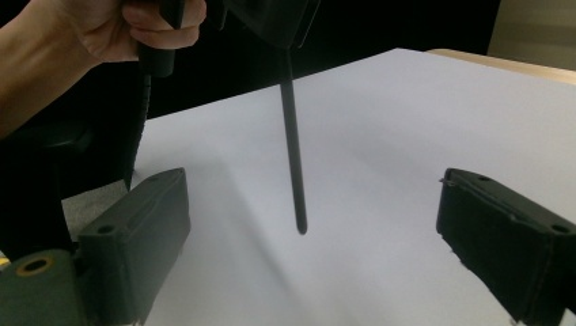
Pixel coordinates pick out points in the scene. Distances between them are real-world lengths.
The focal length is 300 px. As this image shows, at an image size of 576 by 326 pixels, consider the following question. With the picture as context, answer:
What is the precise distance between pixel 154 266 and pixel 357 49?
100.0 centimetres

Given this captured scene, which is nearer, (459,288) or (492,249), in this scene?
(492,249)

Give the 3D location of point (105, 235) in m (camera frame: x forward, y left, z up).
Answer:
(0.058, 0.036, -0.015)

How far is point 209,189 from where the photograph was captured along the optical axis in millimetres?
289

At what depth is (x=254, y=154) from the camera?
33.0 cm

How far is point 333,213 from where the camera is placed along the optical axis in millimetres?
231

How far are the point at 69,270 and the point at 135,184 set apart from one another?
299 mm

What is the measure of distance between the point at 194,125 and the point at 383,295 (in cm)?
34.9

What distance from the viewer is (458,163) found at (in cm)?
25.5

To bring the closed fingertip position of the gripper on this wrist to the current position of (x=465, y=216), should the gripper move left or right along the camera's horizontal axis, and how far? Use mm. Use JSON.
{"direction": "right", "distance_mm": 42}

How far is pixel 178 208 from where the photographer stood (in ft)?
0.287

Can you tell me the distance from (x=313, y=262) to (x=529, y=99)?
31.0 centimetres

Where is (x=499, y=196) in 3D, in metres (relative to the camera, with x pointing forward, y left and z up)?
(0.075, -0.054, -0.009)

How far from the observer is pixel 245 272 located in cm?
20.0

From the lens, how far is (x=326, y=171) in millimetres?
279

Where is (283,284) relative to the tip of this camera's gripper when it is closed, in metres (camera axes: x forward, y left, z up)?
(0.075, 0.011, -0.072)

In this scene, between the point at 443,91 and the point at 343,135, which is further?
the point at 443,91

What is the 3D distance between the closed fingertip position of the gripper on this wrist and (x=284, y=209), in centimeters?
13.7

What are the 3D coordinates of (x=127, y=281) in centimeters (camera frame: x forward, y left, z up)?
(6.1, 3.3, -2.5)

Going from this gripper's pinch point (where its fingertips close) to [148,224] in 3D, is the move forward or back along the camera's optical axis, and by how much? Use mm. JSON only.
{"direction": "back", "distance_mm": 43}

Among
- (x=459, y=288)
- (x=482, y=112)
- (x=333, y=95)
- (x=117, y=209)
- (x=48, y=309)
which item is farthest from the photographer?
(x=333, y=95)

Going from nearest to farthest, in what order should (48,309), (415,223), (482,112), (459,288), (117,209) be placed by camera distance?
(48,309)
(117,209)
(459,288)
(415,223)
(482,112)

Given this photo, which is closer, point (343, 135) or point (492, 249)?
point (492, 249)

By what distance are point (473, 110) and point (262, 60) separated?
669 millimetres

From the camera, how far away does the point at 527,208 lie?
69mm

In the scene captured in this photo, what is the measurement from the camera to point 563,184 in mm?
215

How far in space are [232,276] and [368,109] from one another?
267 mm
